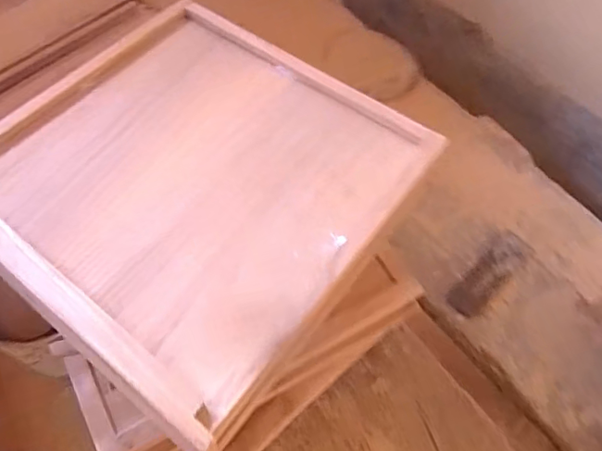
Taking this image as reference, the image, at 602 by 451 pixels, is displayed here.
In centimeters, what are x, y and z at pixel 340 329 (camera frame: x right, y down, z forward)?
(3.9, 10.7, 56.5)

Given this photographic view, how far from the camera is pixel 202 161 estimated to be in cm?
52.3

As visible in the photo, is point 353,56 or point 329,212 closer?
point 329,212

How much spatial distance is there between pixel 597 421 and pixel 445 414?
0.608 ft

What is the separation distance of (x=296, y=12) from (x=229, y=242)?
742 millimetres

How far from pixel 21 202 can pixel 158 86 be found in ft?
0.649

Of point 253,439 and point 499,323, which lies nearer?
point 253,439

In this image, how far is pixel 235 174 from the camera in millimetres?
519

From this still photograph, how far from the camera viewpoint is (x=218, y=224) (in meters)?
0.487

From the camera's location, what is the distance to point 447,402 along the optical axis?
2.373 feet

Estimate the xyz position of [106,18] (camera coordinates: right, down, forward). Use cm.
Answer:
(-29.5, -31.6, 76.7)

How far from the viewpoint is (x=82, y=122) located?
537 millimetres

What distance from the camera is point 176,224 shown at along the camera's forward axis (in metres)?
0.482

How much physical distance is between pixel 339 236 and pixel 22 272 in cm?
27.5

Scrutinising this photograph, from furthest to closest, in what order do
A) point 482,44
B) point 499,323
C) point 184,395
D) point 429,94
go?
point 482,44 → point 429,94 → point 499,323 → point 184,395

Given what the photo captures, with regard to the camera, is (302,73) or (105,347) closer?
(105,347)

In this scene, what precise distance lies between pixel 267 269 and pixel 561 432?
0.482 m

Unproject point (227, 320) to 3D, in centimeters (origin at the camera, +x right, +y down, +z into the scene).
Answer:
(-6.2, 7.8, 43.8)

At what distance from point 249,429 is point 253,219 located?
0.716ft

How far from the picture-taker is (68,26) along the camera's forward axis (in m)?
0.756

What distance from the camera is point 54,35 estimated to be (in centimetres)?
75.3

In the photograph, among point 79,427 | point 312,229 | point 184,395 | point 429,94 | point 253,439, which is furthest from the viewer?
point 79,427

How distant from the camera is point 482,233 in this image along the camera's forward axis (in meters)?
0.833
